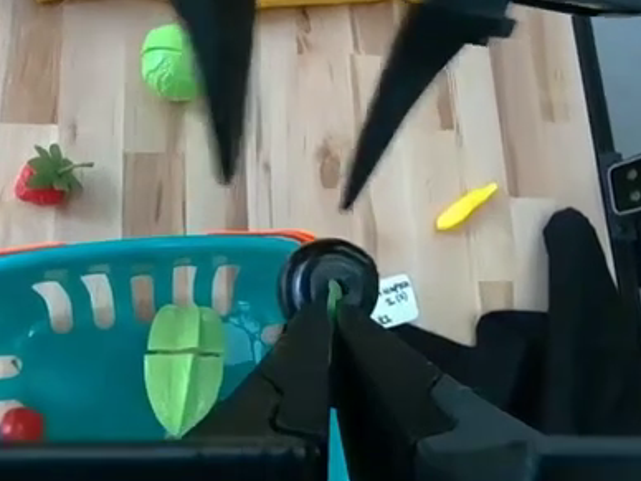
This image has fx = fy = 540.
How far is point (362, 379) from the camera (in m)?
0.079
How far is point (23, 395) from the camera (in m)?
0.331
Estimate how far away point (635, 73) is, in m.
1.686
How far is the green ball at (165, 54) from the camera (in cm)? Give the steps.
Physical size: about 5.2 cm
Opposite edges: (160, 24), (174, 101)
Size in the image = sqrt((174 - 160)^2 + (101 - 24)^2) = 78 px
Distance = focal length * physical size / size in the image = 540 * 5.2 / 78 = 36.0 cm
